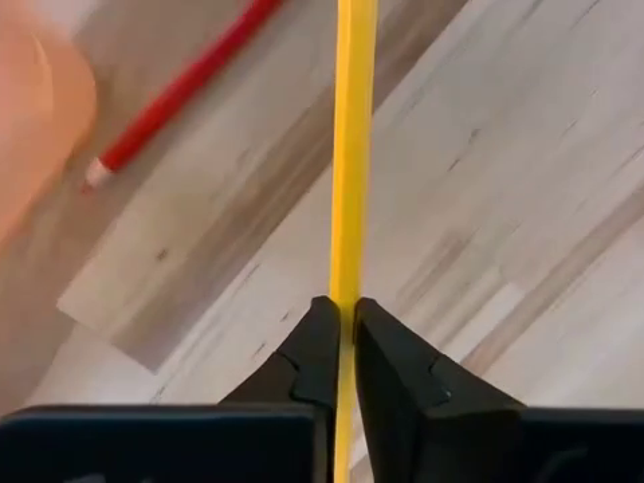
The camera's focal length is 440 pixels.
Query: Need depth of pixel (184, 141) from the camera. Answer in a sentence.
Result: That's 141 mm.
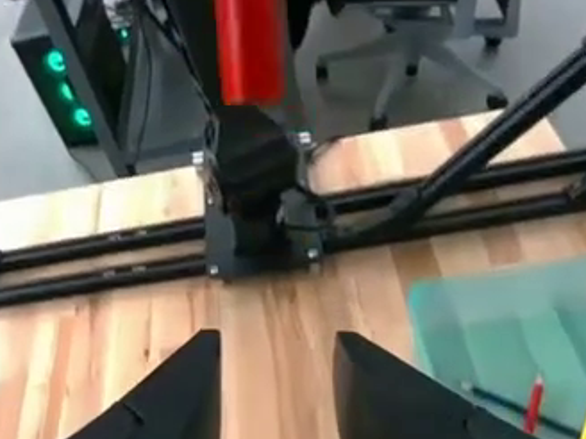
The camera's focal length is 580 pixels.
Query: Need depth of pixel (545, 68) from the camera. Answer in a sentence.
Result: That's 2230 mm.
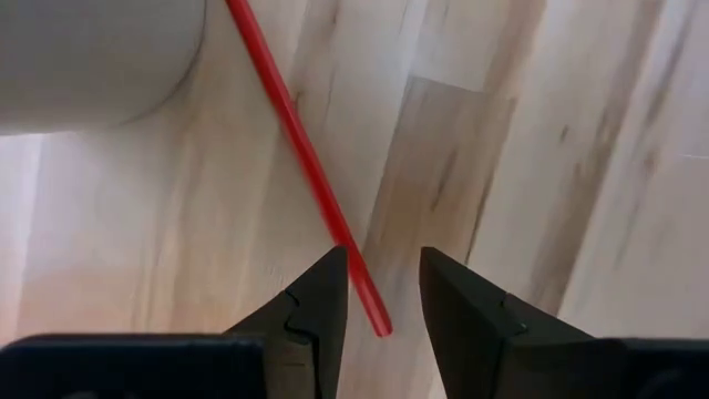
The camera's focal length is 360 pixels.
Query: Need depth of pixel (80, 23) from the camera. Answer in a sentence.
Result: That's 82 mm.
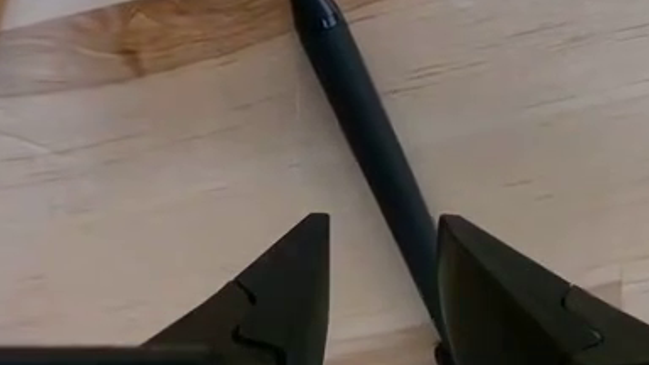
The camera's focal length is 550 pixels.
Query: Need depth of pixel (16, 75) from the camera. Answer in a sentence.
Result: That's 113 mm.
